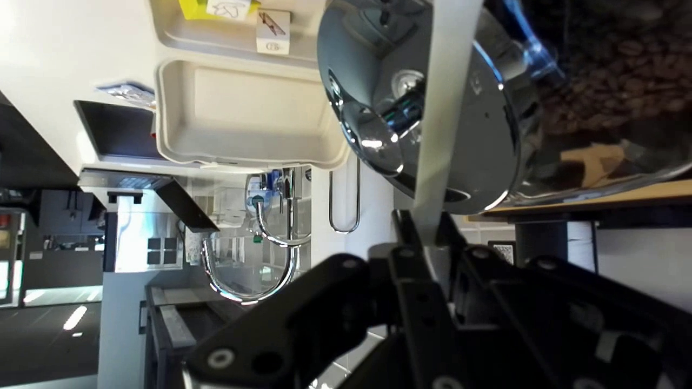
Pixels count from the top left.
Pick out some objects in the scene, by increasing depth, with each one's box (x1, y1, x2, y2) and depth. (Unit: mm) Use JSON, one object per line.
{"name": "clear coffee bean container", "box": [317, 0, 692, 214], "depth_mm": 243}
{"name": "small white box", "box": [256, 9, 290, 55], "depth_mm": 361}
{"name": "white rectangular tray", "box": [155, 59, 349, 170], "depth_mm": 505}
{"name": "chrome faucet", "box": [201, 168, 311, 305], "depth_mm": 1090}

